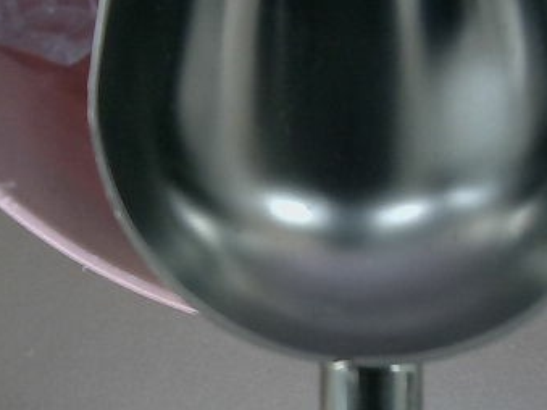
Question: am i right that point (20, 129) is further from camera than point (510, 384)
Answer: no

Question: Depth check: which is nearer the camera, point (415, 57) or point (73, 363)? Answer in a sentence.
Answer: Of point (415, 57) and point (73, 363), the one in front from the camera's view is point (415, 57).

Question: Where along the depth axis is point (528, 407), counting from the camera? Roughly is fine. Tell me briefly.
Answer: Along the camera's viewing axis, point (528, 407) is 0.27 m out.

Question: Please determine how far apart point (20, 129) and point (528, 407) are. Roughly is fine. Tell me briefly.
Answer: The distance of point (20, 129) from point (528, 407) is about 0.20 m.

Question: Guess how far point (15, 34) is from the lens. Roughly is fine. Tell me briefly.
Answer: The picture puts point (15, 34) at a depth of 0.17 m.

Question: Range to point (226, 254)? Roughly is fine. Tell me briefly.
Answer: The scene depth at point (226, 254) is 0.13 m.

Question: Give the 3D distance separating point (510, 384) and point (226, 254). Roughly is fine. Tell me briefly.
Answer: The 3D distance between point (510, 384) and point (226, 254) comes to 0.17 m.

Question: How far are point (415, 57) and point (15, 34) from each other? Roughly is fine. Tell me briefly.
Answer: The Euclidean distance from point (415, 57) to point (15, 34) measures 0.09 m.

